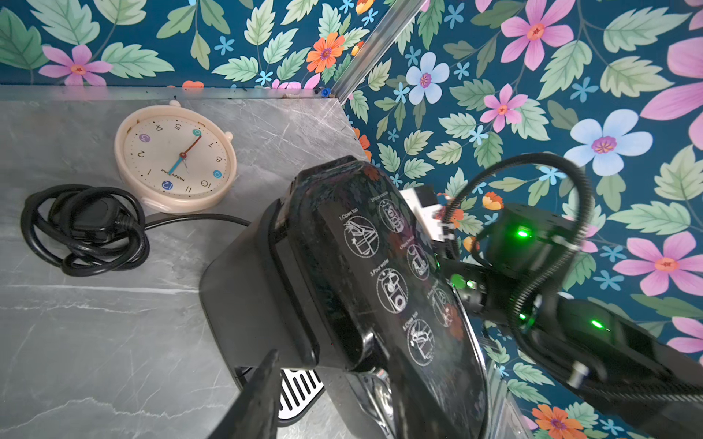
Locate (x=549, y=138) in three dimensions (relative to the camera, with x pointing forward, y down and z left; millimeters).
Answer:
(407, -128, -348)

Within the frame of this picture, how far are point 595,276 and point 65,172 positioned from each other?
2.523 feet

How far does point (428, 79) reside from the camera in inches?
19.46

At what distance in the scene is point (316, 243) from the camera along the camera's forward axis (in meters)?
0.141

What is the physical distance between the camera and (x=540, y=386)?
21.77 inches

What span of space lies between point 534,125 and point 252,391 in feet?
1.737

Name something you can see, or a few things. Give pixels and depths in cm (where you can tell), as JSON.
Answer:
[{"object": "cream clock", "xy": [175, 158], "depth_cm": 29.7}, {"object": "coiled black cord", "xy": [83, 228]}]

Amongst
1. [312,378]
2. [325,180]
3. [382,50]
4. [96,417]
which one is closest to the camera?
[325,180]

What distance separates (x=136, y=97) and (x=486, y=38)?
549 millimetres

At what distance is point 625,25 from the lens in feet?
1.053

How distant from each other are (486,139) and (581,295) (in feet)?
1.057

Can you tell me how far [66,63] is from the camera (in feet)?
0.909

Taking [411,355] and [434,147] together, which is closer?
[411,355]

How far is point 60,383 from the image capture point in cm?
20.8

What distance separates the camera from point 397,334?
0.132 meters

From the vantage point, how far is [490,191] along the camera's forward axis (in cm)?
49.0

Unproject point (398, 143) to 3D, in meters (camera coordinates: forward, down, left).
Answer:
(0.581, -0.172, -0.138)

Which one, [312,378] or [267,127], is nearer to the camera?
[312,378]
